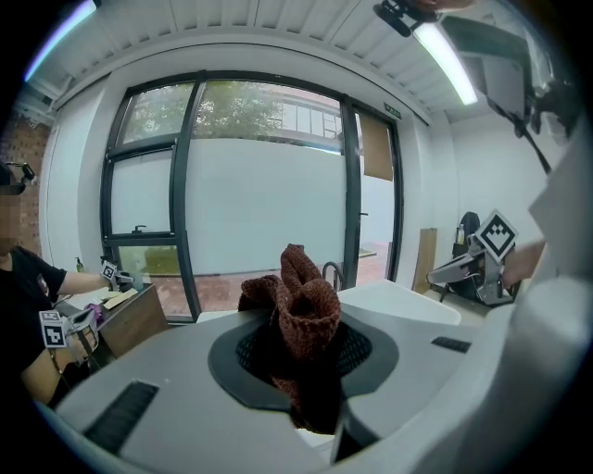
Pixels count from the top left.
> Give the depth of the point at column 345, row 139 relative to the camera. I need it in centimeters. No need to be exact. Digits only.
129
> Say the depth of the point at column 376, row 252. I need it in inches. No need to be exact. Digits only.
66
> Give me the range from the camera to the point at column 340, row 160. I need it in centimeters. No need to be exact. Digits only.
132
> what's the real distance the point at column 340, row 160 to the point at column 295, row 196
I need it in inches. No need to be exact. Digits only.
25
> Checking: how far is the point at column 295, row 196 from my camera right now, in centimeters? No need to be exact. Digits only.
125
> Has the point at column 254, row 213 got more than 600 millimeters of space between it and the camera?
yes
